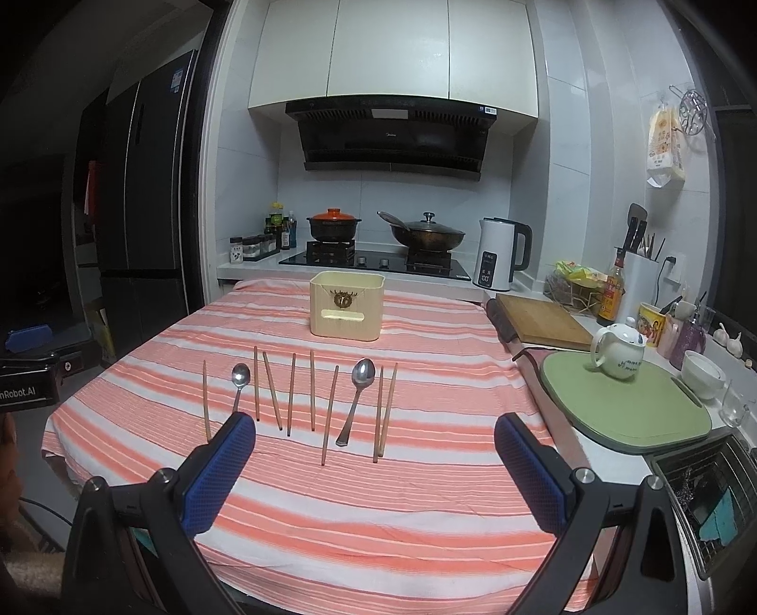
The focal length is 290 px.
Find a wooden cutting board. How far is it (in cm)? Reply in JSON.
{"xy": [545, 323], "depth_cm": 60.9}
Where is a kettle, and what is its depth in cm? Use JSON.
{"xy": [495, 261], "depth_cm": 89.0}
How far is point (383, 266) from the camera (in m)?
1.110
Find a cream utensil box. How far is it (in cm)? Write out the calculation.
Pixel: (345, 300)
Edge pixels: (310, 302), (382, 308)
Size in pixels = sqrt((382 - 310)^2 + (308 - 302)^2) = 72 px
Physical size: about 16.1 cm
Depth = focal length * physical size / size in pixels = 290 * 16.1 / 72 = 64.8 cm
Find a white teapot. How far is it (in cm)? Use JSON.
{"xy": [619, 344], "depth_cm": 36.9}
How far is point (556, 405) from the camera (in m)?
0.352
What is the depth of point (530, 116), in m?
0.825
